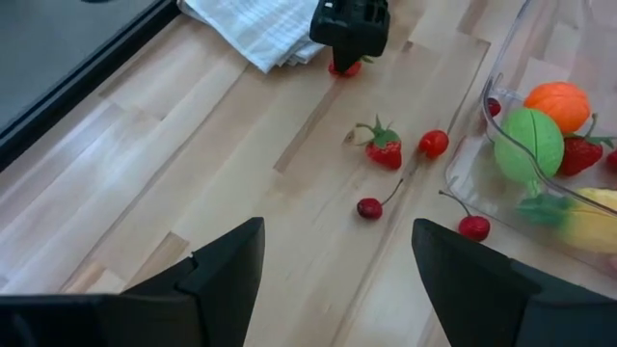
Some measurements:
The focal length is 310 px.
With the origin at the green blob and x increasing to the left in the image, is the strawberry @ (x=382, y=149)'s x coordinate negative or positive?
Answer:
Positive
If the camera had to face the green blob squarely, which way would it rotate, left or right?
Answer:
Right
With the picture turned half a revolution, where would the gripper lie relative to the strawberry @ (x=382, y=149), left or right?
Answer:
Right
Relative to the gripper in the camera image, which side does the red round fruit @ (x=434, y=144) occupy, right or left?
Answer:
Right
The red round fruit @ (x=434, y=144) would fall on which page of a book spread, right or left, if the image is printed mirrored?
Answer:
Left
